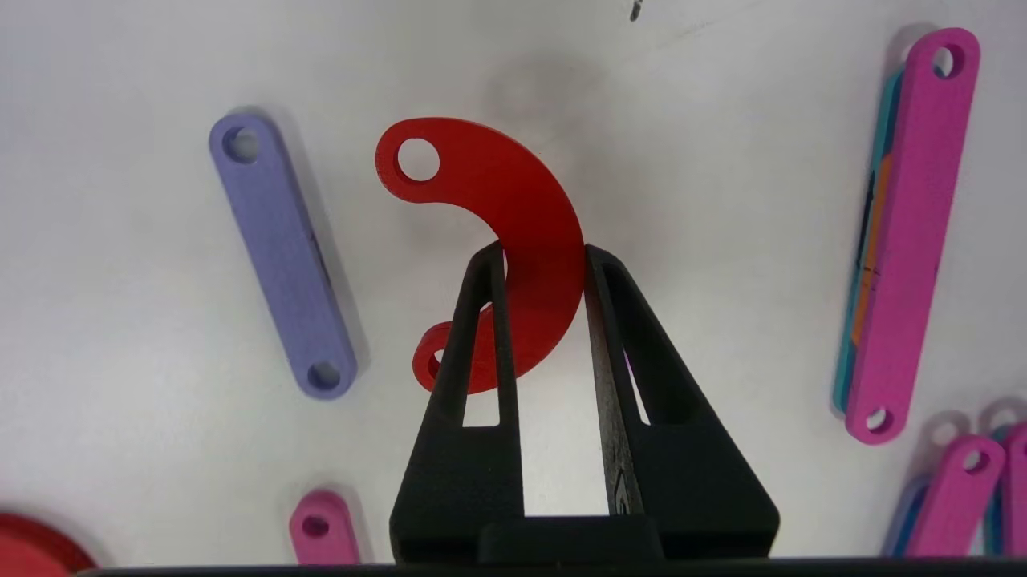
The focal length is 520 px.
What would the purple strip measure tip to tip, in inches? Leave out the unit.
3.4

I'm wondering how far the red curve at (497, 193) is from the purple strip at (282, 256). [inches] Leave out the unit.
2.9

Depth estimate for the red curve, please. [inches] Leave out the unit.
4.6

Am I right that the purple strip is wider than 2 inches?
nope

